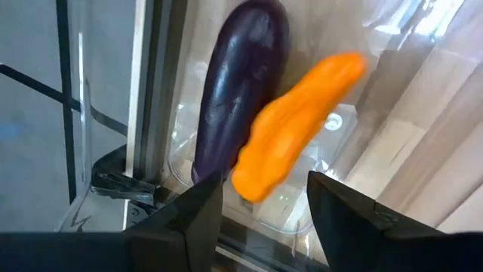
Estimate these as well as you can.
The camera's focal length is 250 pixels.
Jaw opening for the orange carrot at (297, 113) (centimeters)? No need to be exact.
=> 3cm.
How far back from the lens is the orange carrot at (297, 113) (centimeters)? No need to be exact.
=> 14cm.
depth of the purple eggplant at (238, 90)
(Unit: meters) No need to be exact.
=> 0.14m.
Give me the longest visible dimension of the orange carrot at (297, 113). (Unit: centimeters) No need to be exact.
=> 11cm.
